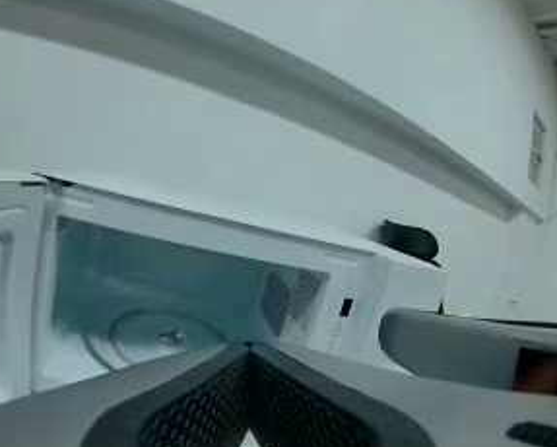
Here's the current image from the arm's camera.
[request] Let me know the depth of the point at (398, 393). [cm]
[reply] 7.6cm
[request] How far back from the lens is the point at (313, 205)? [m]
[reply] 1.137m
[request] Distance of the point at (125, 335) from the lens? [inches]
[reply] 14.4in
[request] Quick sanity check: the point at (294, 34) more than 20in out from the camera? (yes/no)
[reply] yes
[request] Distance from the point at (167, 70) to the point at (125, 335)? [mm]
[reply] 762mm
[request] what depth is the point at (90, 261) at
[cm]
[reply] 42.6cm
